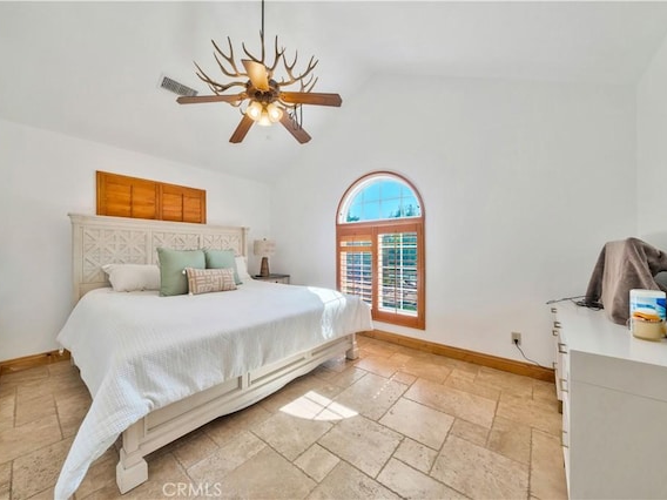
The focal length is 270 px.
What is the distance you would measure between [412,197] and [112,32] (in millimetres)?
3260

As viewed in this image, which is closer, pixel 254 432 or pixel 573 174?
pixel 254 432

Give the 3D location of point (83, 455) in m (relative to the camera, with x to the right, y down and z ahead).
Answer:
(-1.04, 0.86, 1.08)

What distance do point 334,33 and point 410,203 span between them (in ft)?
6.41

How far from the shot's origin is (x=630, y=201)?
7.20 ft

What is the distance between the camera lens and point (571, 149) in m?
2.39

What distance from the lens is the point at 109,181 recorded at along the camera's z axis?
10.1 ft

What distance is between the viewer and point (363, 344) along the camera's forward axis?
133 inches

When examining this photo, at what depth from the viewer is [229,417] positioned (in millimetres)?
1886

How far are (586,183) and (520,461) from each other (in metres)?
2.19

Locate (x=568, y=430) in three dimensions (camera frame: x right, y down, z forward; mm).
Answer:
(1011, 777, 1207)

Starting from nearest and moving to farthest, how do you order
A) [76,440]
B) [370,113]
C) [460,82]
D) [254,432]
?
[76,440] → [254,432] → [460,82] → [370,113]

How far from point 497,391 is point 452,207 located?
5.89 feet

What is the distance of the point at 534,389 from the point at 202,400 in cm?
262

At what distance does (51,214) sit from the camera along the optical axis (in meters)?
2.69

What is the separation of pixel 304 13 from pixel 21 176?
124 inches

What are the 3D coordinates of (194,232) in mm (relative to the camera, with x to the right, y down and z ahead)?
(-1969, -241, 3712)

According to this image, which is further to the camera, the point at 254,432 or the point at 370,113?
the point at 370,113

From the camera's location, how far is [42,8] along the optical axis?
1862 mm

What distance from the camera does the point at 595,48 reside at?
6.20ft

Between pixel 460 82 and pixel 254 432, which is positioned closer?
pixel 254 432

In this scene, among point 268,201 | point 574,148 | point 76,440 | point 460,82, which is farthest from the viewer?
point 268,201

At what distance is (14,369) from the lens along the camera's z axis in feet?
8.08
